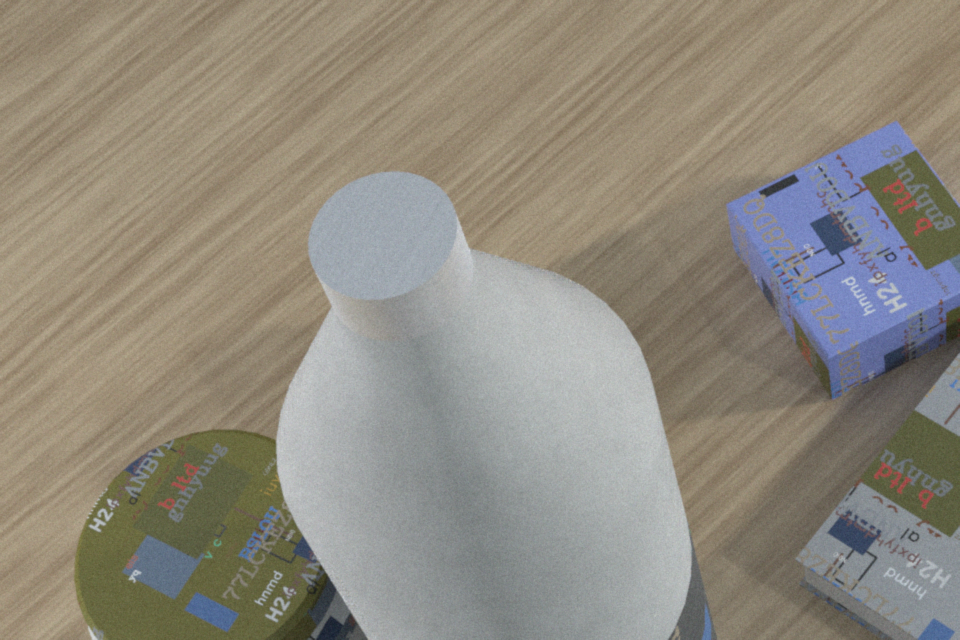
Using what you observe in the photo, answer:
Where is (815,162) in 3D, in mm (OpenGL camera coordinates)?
(119, 56, -728)

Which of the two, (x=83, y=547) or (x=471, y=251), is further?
(x=83, y=547)

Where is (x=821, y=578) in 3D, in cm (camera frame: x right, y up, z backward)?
(11.1, -8.4, -66.6)

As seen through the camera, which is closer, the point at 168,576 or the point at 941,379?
the point at 168,576

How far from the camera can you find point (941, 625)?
0.64 meters

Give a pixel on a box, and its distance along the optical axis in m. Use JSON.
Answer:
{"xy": [856, 257], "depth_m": 0.705}

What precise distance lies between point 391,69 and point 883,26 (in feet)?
0.64

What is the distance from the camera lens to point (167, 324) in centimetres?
78.5

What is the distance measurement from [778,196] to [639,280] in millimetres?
62

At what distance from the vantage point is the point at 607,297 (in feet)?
2.47

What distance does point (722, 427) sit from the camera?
28.17 inches

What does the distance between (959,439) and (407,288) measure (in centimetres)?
33.1

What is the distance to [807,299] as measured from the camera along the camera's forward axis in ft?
2.30

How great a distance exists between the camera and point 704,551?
2.272 feet

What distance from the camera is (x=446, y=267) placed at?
1.300 feet

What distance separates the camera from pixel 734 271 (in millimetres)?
747

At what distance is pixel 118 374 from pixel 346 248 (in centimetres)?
39.4

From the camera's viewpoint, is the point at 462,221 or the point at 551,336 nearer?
the point at 551,336
